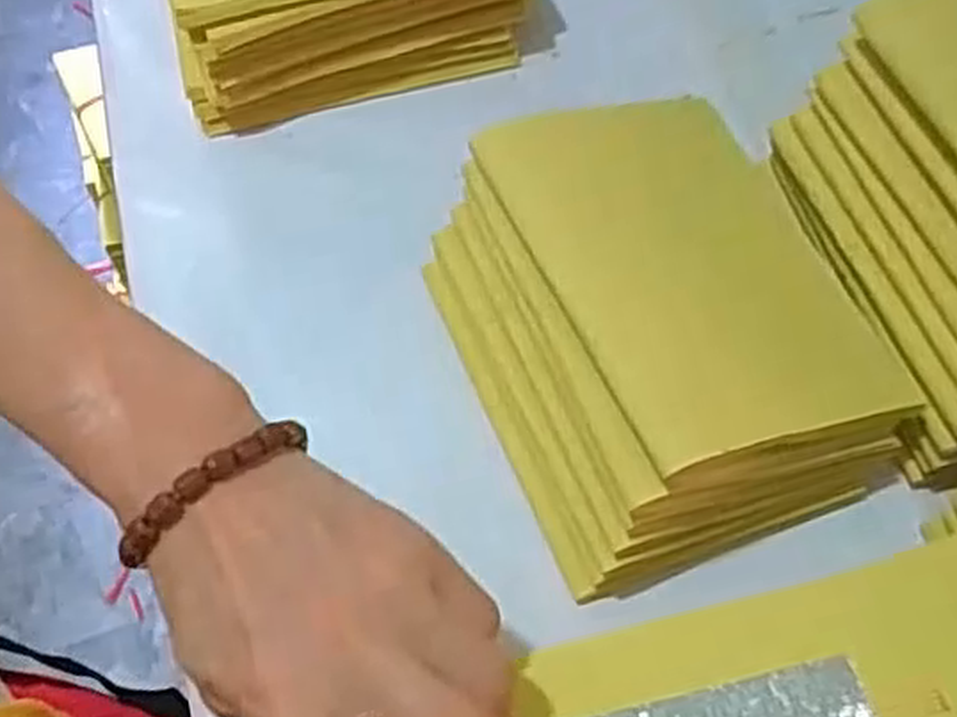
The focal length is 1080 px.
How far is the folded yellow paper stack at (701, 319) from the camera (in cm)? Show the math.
Opposite edges: (560, 111), (762, 537)
Real size ≈ 18.5 cm
Size in the image = √((762 − 560)² + (537 − 111)²) = 471 px
Distance from the camera = focal length × real size ÷ size in the image = 1080 × 18.5 ÷ 471 = 42.4 cm
